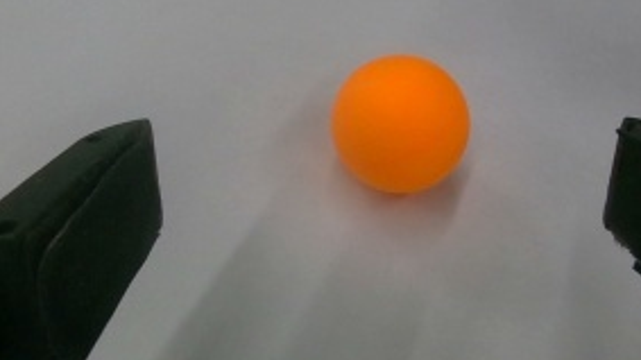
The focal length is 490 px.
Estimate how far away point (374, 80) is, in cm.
13.2
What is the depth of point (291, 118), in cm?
16.9
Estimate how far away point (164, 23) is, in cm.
19.6
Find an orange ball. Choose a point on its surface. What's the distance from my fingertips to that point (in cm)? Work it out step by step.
Where the fingertips would meet: at (372, 141), depth: about 11.4 cm
Orange ball: at (399, 118), depth: about 12.7 cm
Forward = object depth - fingertip depth = 12.7 - 11.4 = 1.3 cm
Right of the fingertips: about 0.8 cm
Down from the fingertips: about -0.5 cm
Distance = sqrt(forward^2 + right^2 + down^2) = sqrt(1.3^2 + 0.8^2 + (-0.5)^2) = 1.6 cm
